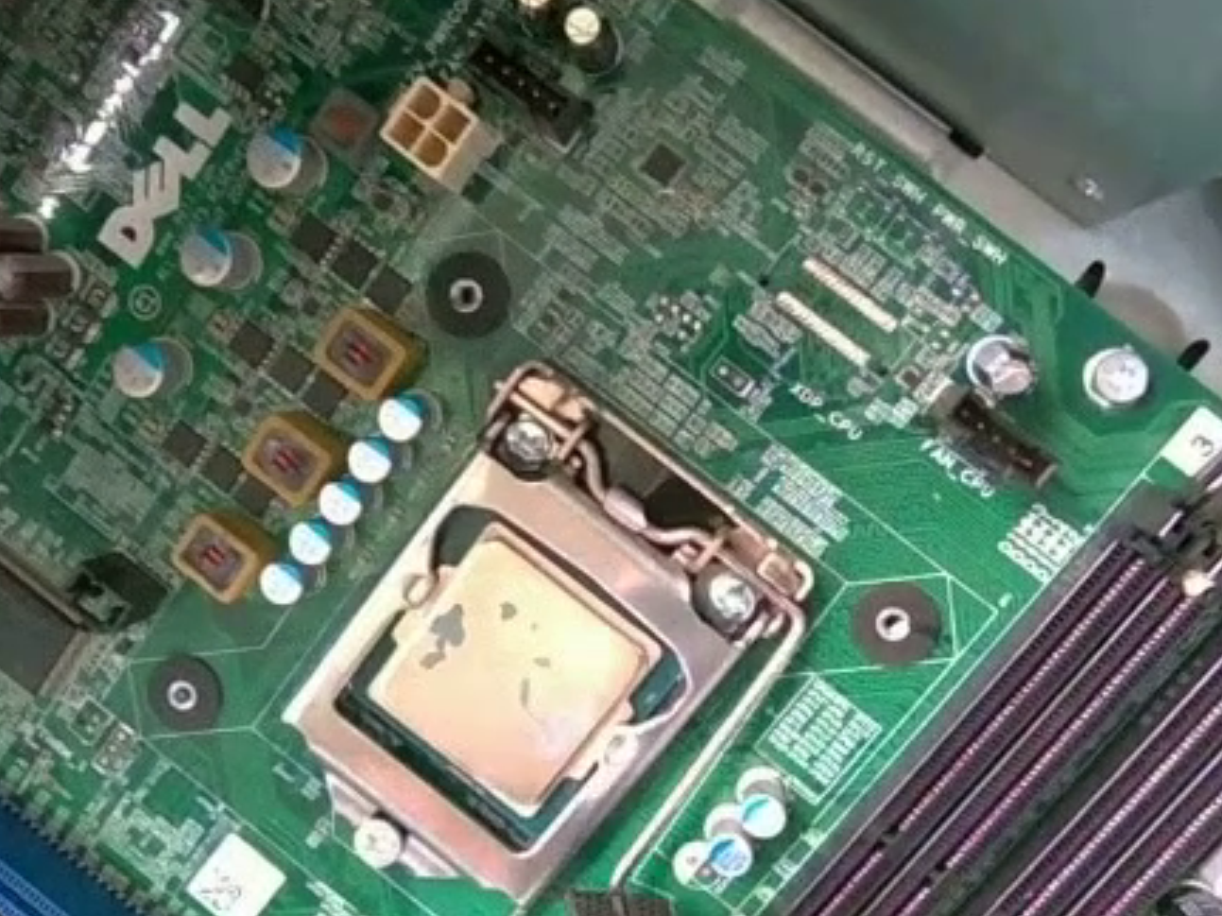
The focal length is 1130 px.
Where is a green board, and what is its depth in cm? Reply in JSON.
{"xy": [650, 270], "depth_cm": 15.3}
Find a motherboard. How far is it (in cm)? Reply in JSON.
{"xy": [446, 463], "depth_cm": 15.8}
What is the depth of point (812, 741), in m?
0.158
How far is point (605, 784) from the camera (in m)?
0.157
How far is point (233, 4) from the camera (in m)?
0.156
